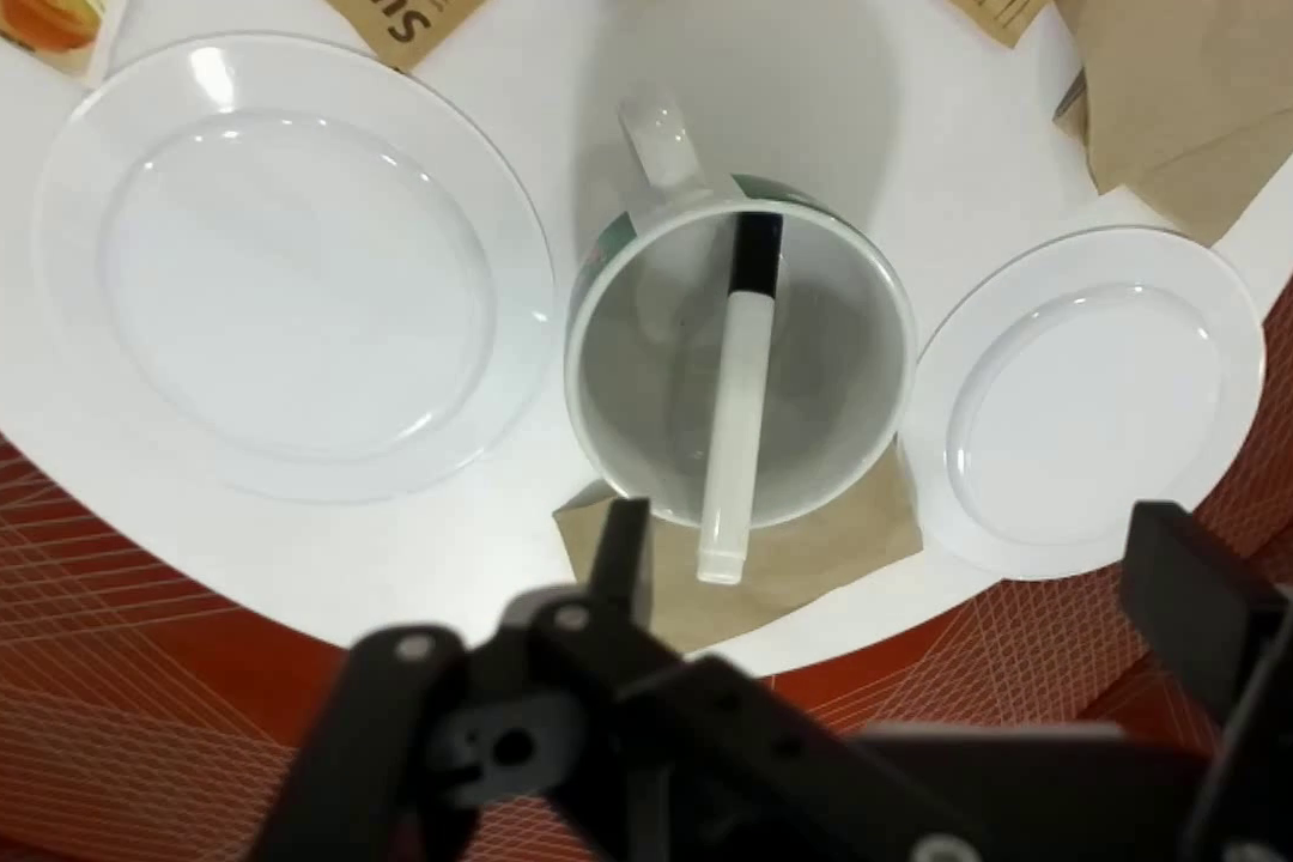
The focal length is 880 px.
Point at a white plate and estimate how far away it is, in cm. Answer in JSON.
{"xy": [1088, 378], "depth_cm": 42.1}
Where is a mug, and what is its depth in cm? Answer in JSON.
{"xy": [651, 285], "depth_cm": 36.5}
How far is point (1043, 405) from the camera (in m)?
0.424
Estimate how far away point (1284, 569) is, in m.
0.830
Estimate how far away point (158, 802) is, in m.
0.809
